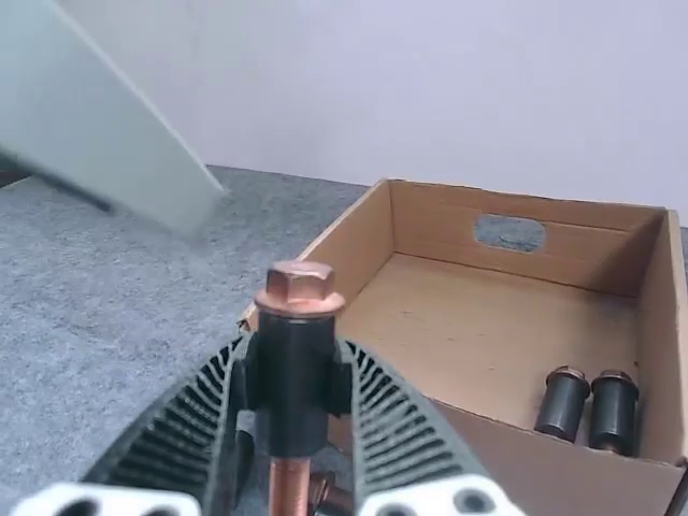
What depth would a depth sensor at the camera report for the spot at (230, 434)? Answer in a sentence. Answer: I'd say 9.7 cm.
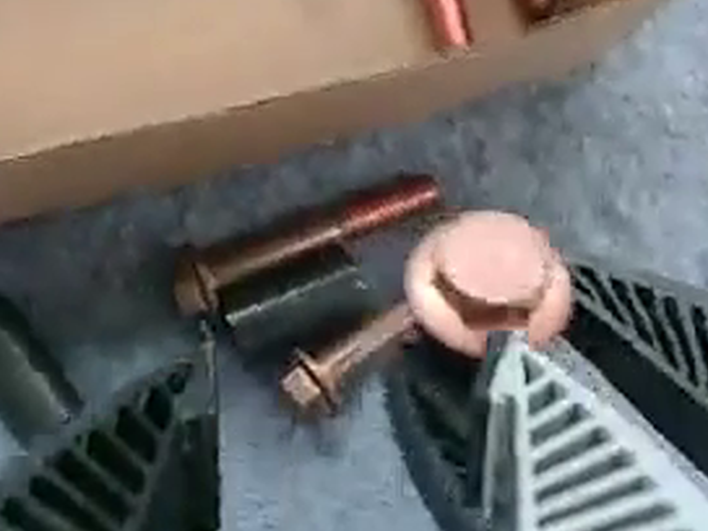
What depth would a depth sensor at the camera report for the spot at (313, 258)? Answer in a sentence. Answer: I'd say 28.3 cm.
